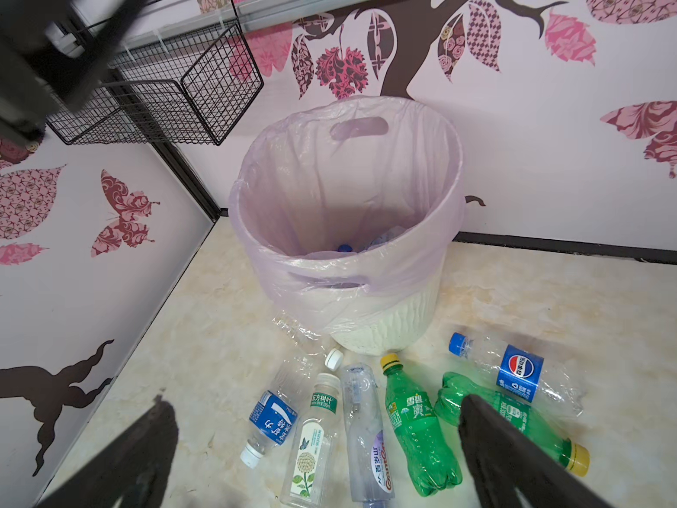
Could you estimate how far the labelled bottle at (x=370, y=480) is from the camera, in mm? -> 362
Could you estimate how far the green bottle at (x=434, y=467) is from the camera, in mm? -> 347
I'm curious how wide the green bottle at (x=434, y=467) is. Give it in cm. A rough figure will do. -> 6
